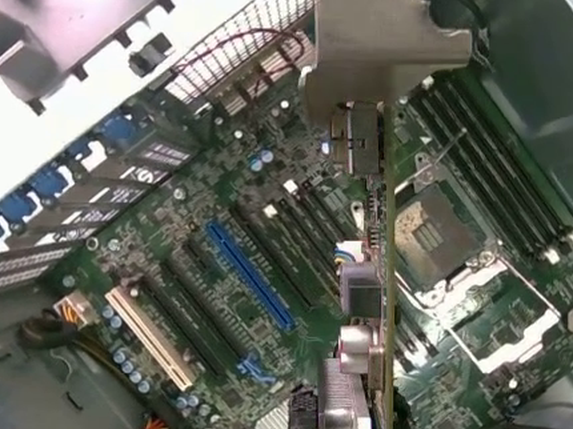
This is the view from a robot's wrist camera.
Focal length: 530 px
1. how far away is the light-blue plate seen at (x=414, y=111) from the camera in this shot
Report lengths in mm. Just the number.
Not in the image
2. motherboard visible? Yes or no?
Yes
